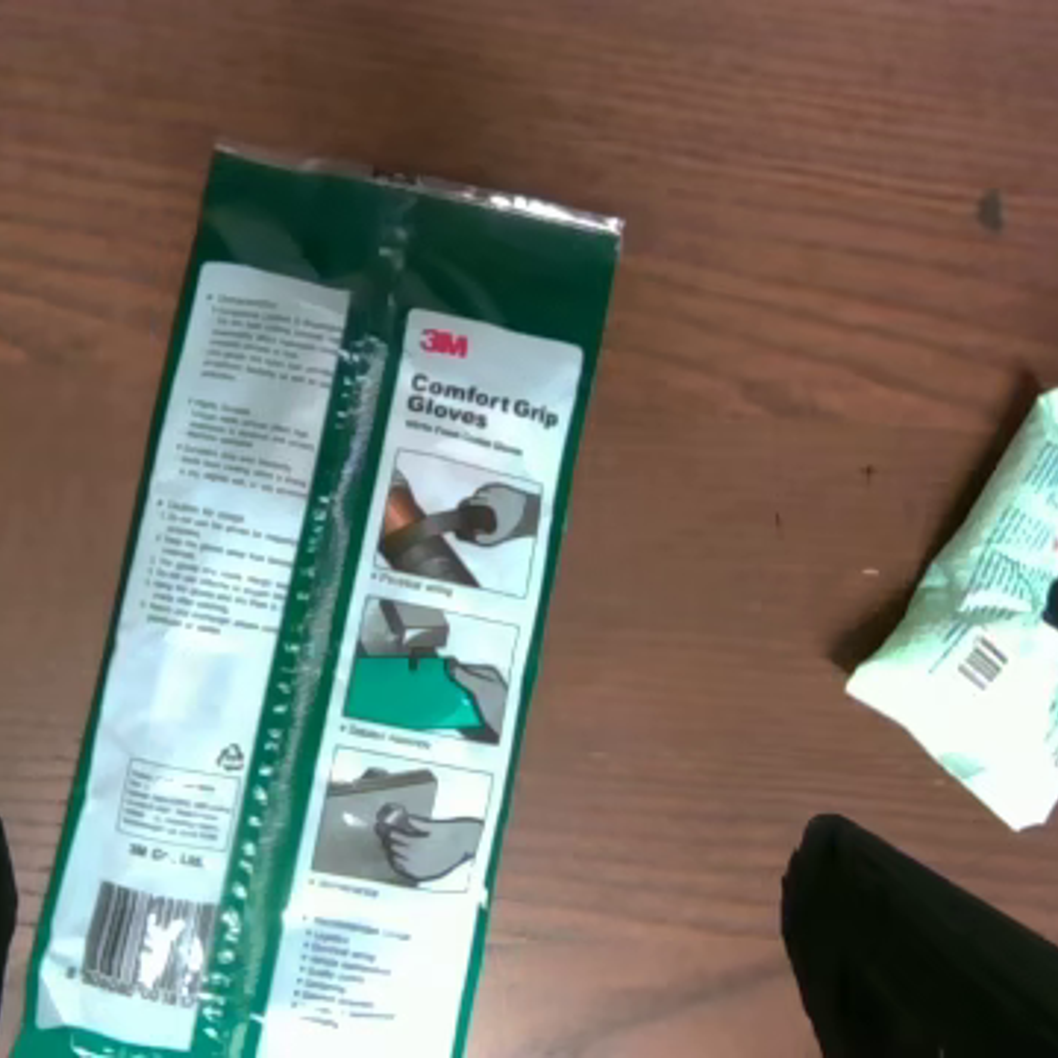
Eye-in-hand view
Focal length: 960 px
Prompt: Any idea how wide the barcode at 145,941 is in millimeters? Just the number.
Response: 34

Prompt: In this picture, how far from the camera is the green glove pack at 263,921 in millimeters? Just the number.
Response: 282

